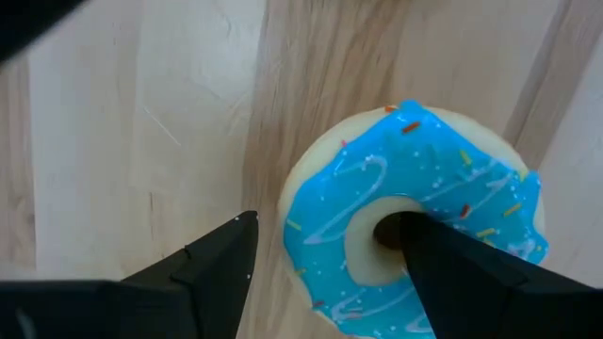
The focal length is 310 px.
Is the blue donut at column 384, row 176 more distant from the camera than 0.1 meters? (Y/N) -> N
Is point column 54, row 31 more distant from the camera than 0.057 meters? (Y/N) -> Y
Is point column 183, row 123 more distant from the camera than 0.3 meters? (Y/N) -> N
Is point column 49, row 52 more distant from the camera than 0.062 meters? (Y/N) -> Y
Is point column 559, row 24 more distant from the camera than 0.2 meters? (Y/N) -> N
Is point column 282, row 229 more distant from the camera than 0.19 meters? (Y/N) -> N
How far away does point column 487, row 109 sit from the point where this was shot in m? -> 0.100
